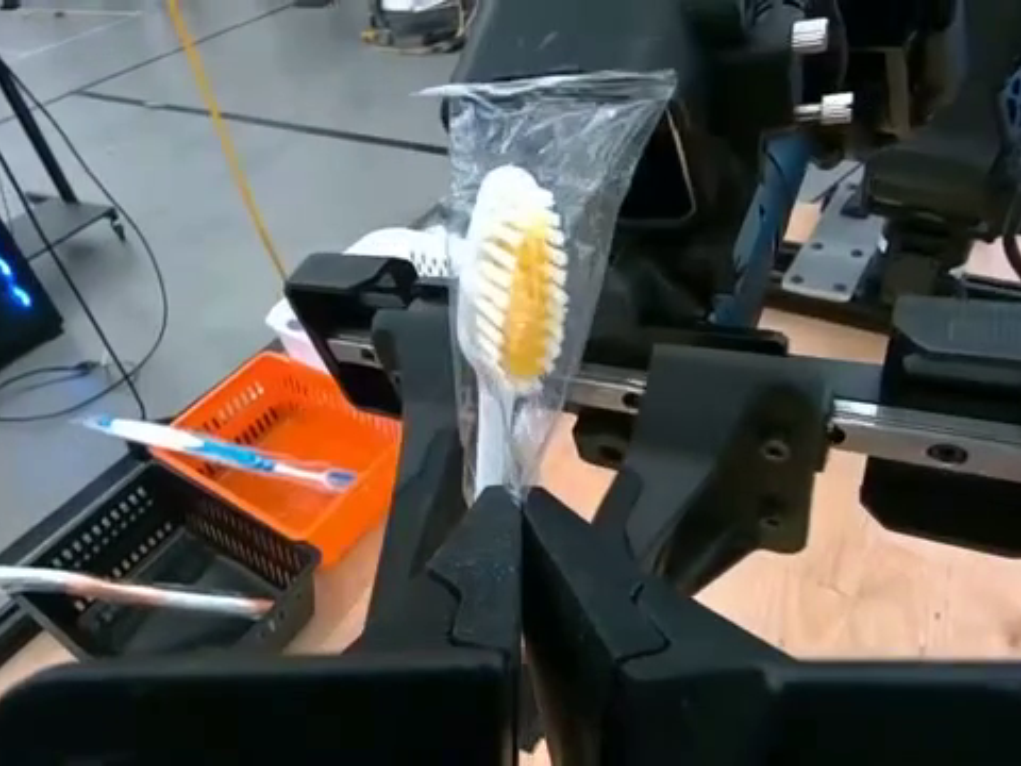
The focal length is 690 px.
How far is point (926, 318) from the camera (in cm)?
12.2
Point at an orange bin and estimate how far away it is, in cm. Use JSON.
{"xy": [279, 411], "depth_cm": 52.3}
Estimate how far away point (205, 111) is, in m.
3.906
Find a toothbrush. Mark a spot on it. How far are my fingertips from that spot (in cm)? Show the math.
Where the fingertips would meet: pixel (511, 510), depth: about 11.0 cm
Toothbrush: pixel (511, 309), depth: about 11.2 cm
Ahead = object depth - fingertip depth = 11.2 - 11.0 = 0.2 cm
Right of the fingertips: about 0.0 cm
Down from the fingertips: about -3.2 cm
Distance = sqrt(ahead^2 + right^2 + down^2) = sqrt(0.2^2 + 0.0^2 + (-3.2)^2) = 3.2 cm
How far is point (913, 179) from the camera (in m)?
0.449
